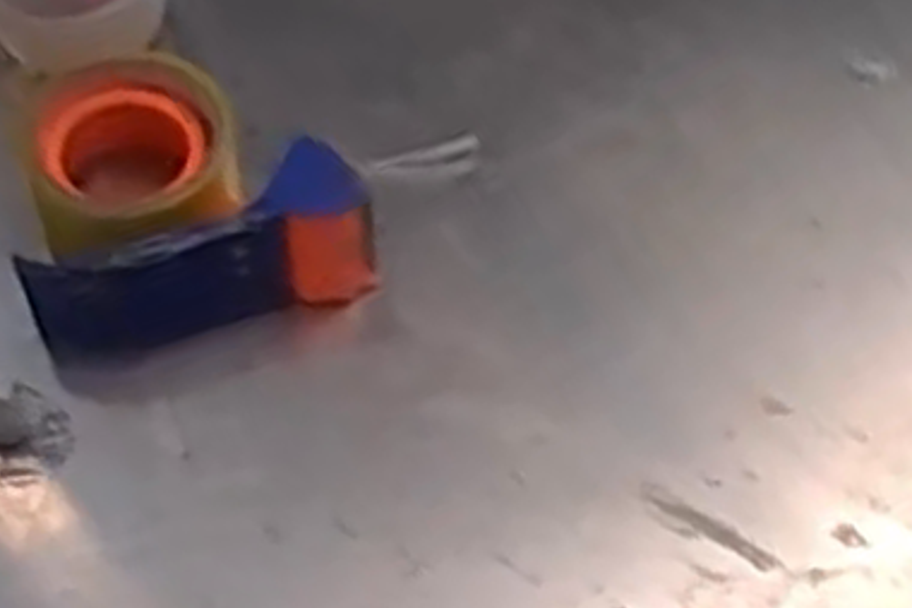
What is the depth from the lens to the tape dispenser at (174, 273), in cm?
69.1
